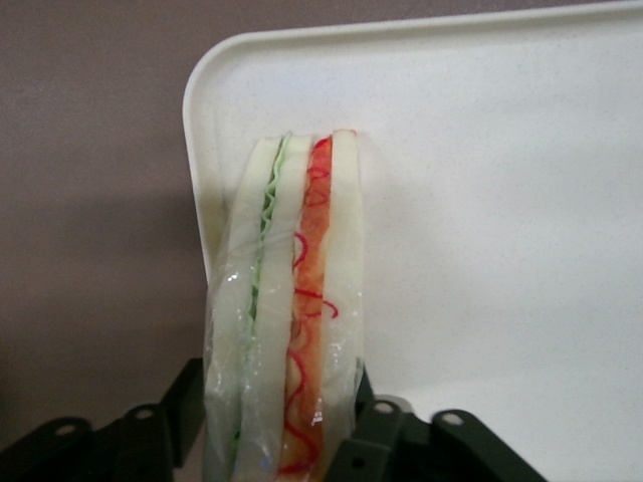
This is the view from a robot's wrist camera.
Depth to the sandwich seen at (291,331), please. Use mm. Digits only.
132
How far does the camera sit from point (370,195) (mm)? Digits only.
193
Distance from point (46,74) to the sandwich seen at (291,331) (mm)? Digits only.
175
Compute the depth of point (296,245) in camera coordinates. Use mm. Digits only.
145
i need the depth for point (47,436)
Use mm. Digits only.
99
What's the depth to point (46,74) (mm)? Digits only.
187
